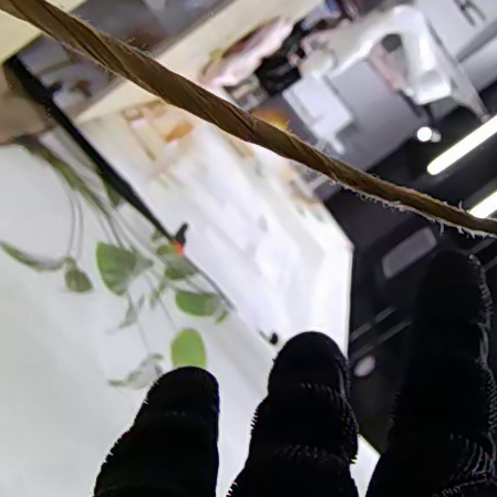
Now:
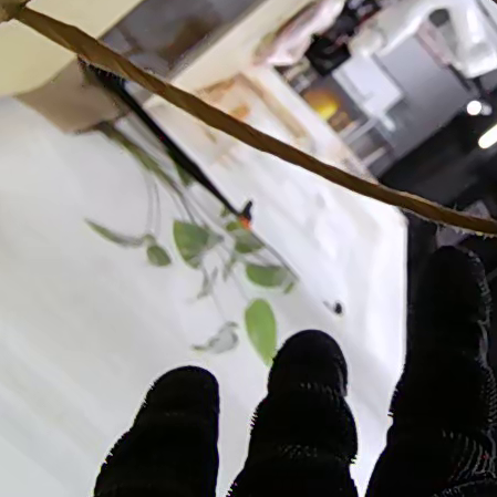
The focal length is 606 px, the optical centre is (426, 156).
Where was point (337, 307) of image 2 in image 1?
[273, 337]
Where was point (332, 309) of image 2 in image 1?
[268, 339]
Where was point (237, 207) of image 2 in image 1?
[170, 230]
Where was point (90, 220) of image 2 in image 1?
[2, 242]
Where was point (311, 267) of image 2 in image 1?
[249, 294]
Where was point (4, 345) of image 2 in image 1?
out of view
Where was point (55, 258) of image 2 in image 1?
out of view
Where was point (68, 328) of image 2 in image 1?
out of view
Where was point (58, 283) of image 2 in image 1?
out of view
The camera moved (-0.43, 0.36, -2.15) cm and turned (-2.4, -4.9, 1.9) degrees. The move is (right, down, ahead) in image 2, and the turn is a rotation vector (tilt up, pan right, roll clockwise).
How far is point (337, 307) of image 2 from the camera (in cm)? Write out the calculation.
In image 1: (273, 337)
Lens distortion: small
Without the rotation = (273, 337) rotated by (2.4, 4.9, -1.9) degrees = (334, 311)
Disparity in y = 311 − 307 = 4 px, too small to triangulate
Depth ≈ 121.0 cm
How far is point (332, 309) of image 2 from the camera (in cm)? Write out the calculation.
In image 1: (268, 339)
Lens distortion: small
Without the rotation = (268, 339) rotated by (2.4, 4.9, -1.9) degrees = (329, 313)
Disparity in y = 313 − 309 = 4 px, too small to triangulate
Depth ≈ 118.2 cm
